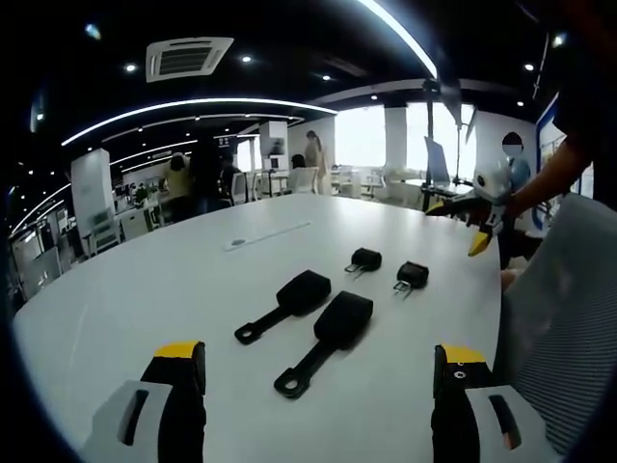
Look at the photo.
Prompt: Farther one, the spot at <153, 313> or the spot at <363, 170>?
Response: The spot at <363, 170>

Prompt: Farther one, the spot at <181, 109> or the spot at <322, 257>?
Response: The spot at <181, 109>

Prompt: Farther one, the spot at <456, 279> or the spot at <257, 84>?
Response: The spot at <257, 84>

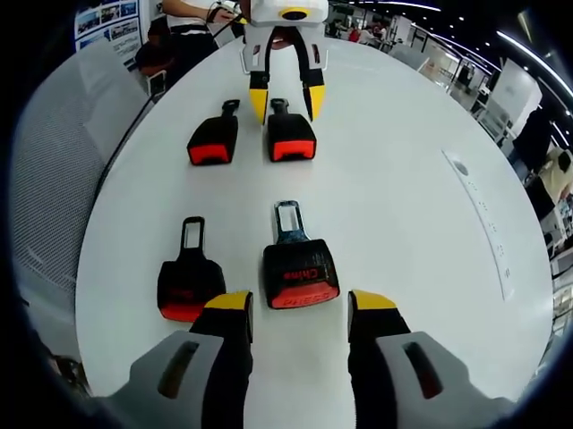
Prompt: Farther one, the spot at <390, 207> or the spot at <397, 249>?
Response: The spot at <390, 207>

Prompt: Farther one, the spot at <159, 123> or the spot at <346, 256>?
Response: The spot at <159, 123>

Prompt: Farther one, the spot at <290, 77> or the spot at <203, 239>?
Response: The spot at <290, 77>

